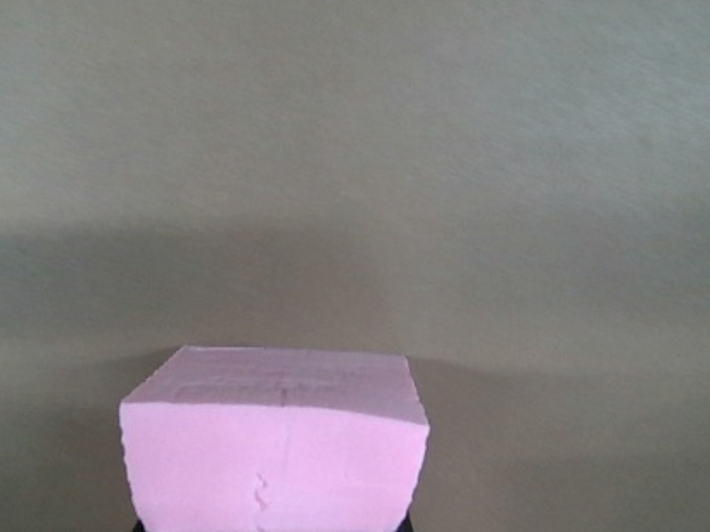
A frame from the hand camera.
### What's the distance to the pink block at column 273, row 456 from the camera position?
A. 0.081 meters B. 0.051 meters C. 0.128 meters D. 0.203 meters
C. 0.128 meters

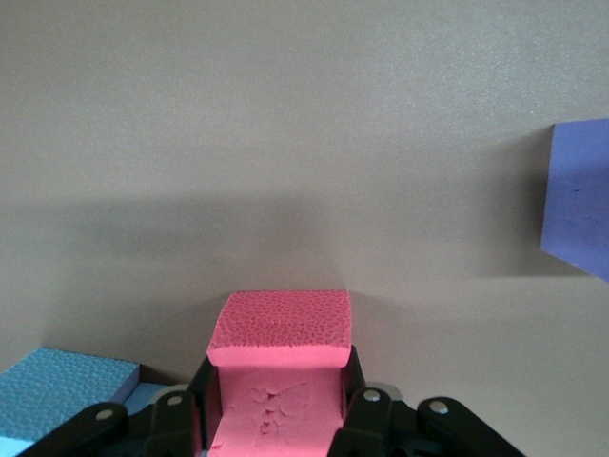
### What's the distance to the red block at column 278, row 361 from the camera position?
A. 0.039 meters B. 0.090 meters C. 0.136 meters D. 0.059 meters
C. 0.136 meters

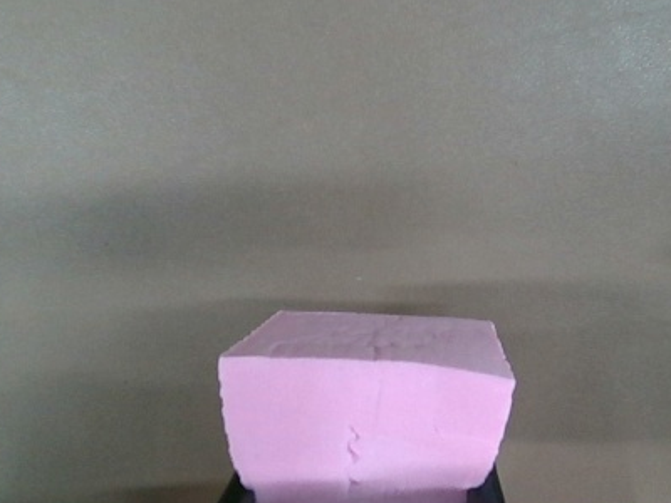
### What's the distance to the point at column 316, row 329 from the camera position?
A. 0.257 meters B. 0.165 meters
B. 0.165 meters

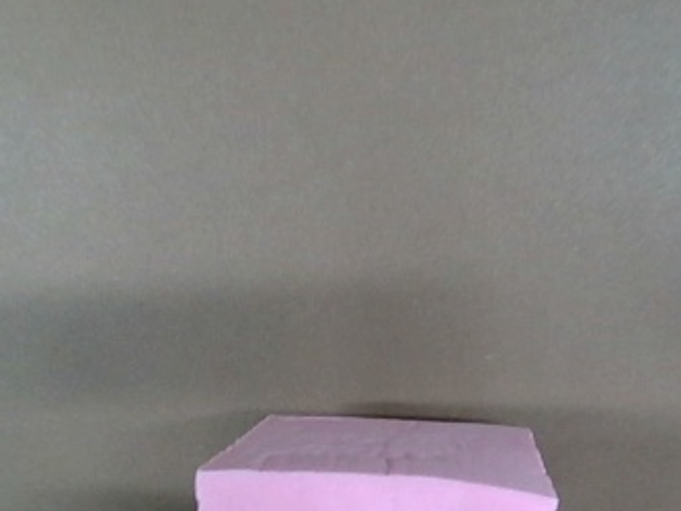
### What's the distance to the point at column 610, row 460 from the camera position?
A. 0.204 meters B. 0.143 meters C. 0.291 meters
A. 0.204 meters

